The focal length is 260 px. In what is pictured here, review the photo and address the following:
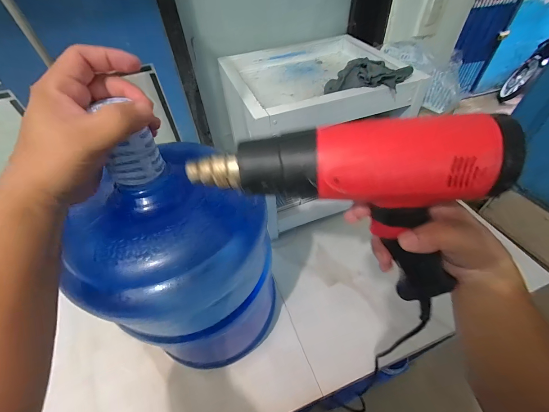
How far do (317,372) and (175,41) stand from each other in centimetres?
72.1

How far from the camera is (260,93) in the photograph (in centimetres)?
54.5

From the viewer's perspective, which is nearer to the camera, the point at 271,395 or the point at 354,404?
the point at 271,395

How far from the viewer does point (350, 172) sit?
0.665 ft

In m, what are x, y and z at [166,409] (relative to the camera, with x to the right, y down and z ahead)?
(-0.201, 0.380, 0.477)

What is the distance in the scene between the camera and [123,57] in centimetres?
22.5

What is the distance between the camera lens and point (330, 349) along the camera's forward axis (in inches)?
20.57

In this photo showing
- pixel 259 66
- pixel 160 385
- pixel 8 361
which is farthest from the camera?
pixel 259 66

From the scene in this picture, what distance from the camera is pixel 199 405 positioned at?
0.486 m

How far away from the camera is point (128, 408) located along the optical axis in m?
0.477

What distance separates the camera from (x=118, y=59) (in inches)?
8.83

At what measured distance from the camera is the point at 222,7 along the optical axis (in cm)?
56.5

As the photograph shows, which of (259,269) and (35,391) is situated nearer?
(35,391)

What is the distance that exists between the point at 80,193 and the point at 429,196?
0.297m

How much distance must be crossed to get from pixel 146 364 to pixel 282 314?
0.293 m

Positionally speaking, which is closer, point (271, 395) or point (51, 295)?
point (51, 295)

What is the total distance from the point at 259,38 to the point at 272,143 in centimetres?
55.4

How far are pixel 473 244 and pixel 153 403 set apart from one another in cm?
58.6

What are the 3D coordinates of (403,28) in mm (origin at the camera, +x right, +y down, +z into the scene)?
(335, -460, 662)

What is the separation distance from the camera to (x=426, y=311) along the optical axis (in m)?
0.303

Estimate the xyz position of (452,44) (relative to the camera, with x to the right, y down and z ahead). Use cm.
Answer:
(48.5, -44.2, 69.9)

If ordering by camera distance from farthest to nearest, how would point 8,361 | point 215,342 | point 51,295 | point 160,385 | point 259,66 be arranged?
point 259,66 > point 160,385 > point 215,342 > point 51,295 > point 8,361

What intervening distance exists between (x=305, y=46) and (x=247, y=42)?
0.152 metres
